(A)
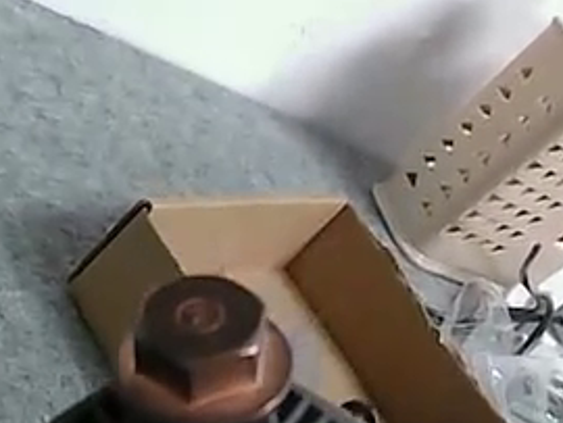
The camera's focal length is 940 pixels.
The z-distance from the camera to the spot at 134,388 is 11.6 cm.
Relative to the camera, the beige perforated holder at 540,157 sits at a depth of 55.1 cm.
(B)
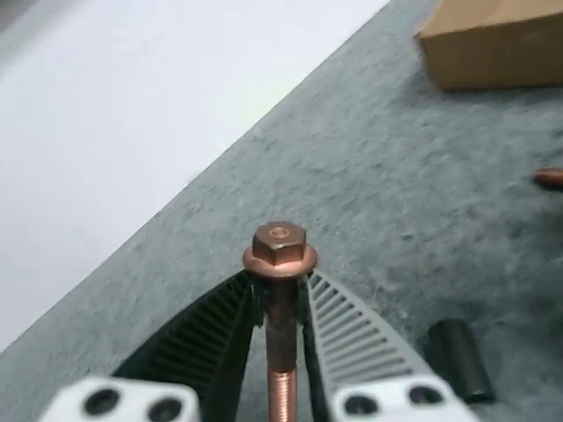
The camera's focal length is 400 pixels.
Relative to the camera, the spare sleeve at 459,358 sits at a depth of 16.5 cm.
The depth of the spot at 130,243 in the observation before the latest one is 33.0 cm.
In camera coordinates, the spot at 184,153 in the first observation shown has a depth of 49.8 cm.
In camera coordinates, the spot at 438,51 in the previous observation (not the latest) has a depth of 63.8 cm.
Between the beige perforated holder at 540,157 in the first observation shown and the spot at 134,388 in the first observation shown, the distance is 46.9 cm.
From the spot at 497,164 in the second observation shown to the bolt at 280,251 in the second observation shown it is 17.8 cm.
